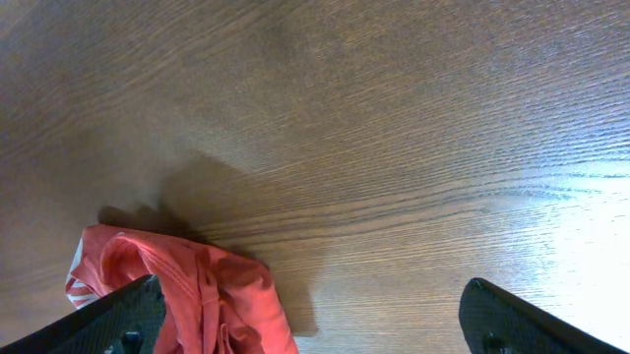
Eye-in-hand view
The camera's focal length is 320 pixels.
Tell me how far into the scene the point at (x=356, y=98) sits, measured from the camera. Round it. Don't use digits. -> twenty-two centimetres
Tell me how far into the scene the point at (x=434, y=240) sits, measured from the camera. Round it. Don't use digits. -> twenty-four centimetres
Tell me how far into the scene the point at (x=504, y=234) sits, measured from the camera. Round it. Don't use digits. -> twenty-two centimetres
